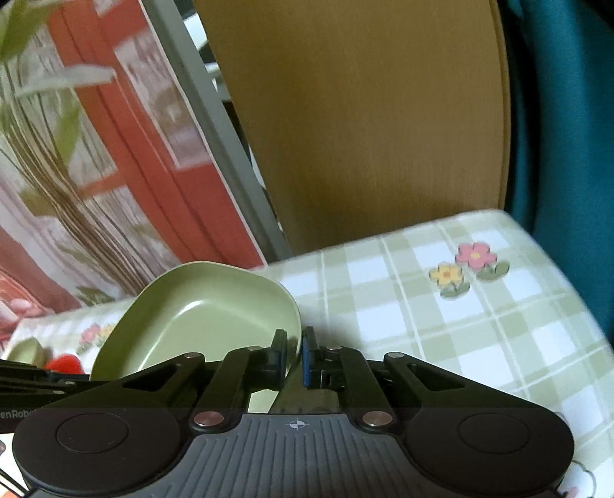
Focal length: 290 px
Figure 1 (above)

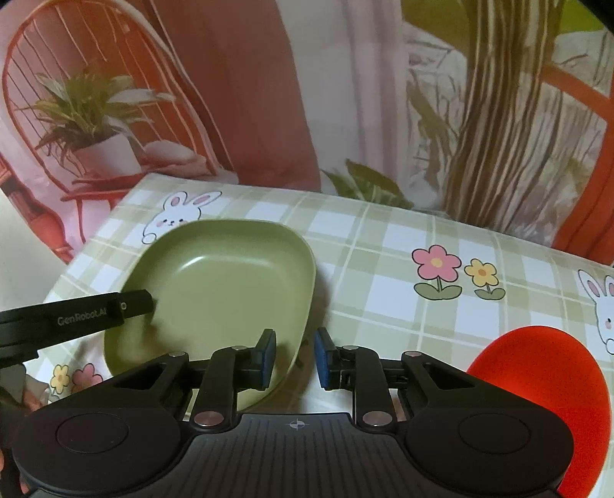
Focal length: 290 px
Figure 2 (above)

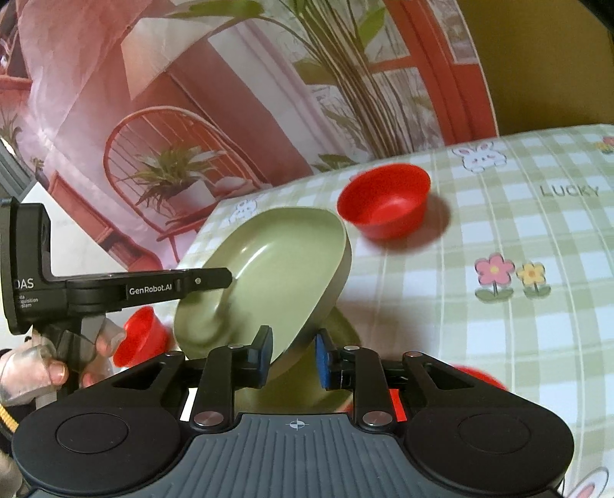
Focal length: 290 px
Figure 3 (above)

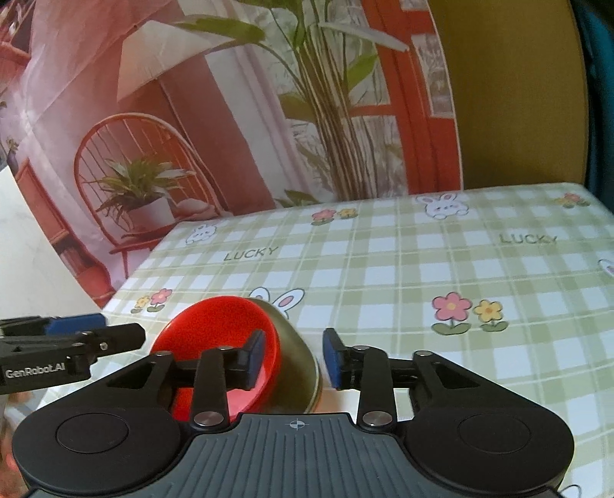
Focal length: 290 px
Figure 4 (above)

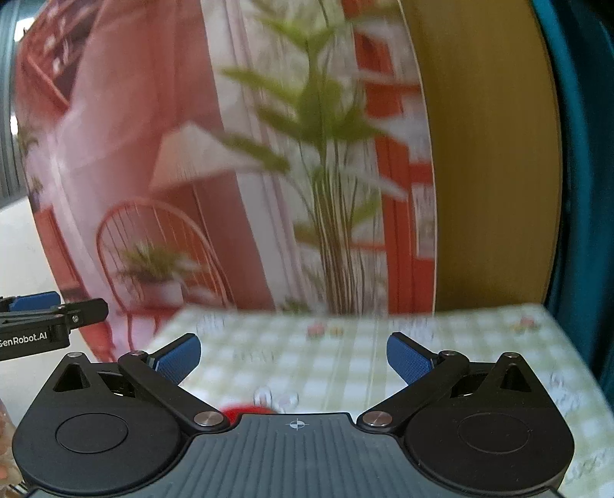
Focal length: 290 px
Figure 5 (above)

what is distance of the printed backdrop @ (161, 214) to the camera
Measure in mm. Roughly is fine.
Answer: That's 634 millimetres.
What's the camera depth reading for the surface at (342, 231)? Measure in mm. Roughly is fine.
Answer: About 576 millimetres.
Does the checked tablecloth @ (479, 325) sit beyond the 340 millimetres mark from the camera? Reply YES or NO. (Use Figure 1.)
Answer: NO.
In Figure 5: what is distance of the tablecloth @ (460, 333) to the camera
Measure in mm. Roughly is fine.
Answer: I'd say 485 millimetres.
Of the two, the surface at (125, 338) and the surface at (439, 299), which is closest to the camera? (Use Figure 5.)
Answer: The surface at (439, 299), I think.
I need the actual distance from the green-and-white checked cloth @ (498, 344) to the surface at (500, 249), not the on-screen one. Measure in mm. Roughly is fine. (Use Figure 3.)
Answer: roughly 104 millimetres
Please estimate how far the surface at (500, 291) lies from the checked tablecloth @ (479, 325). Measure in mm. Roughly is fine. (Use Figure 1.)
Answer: The distance is about 42 millimetres.
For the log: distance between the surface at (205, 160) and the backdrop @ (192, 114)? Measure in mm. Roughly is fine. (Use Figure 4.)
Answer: Around 108 millimetres, point to point.
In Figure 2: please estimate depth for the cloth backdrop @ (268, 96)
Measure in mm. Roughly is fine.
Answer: 234 millimetres from the camera.
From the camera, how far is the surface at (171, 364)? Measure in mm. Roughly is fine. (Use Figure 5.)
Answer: Around 96 millimetres.
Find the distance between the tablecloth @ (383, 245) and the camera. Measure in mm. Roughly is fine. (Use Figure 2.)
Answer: About 224 millimetres from the camera.
